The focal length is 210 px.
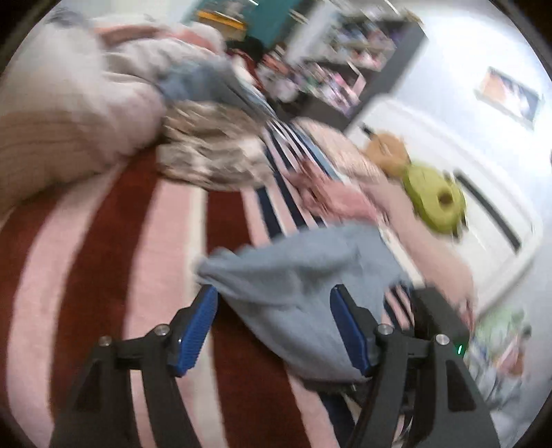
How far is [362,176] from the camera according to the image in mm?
983

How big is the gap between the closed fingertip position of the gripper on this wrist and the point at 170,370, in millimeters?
84

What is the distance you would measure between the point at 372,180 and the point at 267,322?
1.041 m

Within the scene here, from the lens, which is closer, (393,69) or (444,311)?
(444,311)

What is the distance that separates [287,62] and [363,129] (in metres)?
1.784

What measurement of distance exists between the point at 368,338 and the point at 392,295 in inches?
15.51

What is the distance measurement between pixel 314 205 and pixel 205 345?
390 millimetres

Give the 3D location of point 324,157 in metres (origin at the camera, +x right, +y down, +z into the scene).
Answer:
(0.246, -0.373, 0.985)

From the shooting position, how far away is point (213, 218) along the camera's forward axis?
0.975 ft

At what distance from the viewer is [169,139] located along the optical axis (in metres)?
0.335

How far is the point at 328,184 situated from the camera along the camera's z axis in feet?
1.878

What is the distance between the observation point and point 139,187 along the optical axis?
25.5 centimetres

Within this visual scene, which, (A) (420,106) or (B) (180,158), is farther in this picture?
(A) (420,106)

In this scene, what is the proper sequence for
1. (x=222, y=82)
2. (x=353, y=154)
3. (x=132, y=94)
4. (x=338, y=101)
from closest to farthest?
(x=132, y=94)
(x=222, y=82)
(x=353, y=154)
(x=338, y=101)

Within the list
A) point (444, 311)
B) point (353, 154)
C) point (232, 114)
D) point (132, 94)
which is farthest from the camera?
point (353, 154)

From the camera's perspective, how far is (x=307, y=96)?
1323 mm

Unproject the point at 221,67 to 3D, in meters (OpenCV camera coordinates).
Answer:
(-0.103, -0.323, 0.310)

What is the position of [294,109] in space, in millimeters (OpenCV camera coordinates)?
(161, -981, 1474)

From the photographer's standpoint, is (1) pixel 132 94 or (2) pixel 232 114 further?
(2) pixel 232 114

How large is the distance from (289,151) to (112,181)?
68.1 cm

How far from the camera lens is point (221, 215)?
1.024 ft

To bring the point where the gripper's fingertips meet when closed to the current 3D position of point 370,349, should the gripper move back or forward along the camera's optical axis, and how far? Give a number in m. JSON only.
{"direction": "back", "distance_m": 0.065}

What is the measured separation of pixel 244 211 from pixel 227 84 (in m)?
0.264

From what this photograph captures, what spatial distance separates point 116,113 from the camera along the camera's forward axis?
0.571ft

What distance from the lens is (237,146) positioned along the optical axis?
1.364 ft

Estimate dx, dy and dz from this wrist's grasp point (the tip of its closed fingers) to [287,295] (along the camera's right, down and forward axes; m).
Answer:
(0.013, 0.026, 0.066)

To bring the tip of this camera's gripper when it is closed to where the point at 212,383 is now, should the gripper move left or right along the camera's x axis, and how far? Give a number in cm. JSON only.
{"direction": "left", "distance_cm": 5.3}
